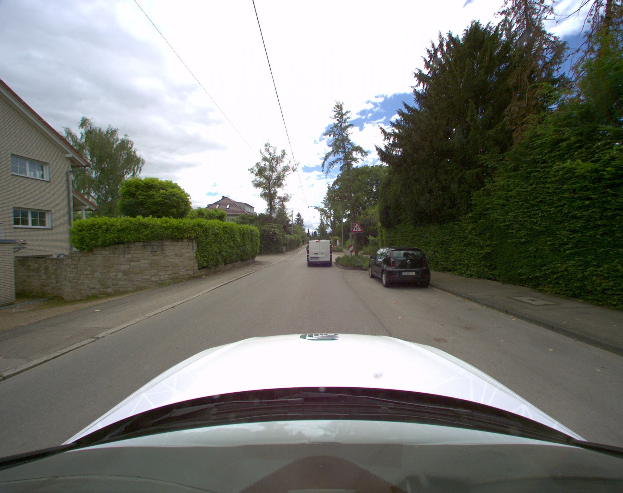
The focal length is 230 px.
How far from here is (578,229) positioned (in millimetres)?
5262

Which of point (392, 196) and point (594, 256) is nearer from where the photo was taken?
point (594, 256)

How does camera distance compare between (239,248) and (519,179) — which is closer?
(519,179)

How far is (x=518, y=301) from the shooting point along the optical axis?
5.69 metres

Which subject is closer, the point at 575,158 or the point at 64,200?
the point at 575,158

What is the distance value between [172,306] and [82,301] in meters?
5.06

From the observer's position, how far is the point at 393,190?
52.4 ft

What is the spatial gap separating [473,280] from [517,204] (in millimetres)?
2992

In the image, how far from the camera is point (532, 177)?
630 cm

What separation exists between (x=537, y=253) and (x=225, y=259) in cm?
1459

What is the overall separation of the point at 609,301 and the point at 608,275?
20.7 inches

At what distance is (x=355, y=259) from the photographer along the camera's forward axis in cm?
1520

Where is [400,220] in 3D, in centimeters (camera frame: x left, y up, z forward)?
(-603, 174, 1658)

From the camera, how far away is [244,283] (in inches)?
399

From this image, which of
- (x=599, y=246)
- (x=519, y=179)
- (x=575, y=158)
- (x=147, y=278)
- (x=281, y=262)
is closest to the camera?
(x=599, y=246)

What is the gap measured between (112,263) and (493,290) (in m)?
13.6

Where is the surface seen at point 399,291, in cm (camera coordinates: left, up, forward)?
(-272, -149, 760)

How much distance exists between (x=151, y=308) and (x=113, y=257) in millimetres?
5125

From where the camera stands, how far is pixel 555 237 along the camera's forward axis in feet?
19.0

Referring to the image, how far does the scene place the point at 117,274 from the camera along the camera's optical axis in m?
9.40

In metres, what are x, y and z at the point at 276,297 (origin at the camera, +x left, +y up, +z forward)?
(1.18, -1.54, 6.95)

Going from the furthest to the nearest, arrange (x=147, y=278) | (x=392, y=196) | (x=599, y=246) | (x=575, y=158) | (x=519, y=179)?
(x=392, y=196) → (x=147, y=278) → (x=519, y=179) → (x=575, y=158) → (x=599, y=246)

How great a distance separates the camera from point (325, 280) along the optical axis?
10.5 meters
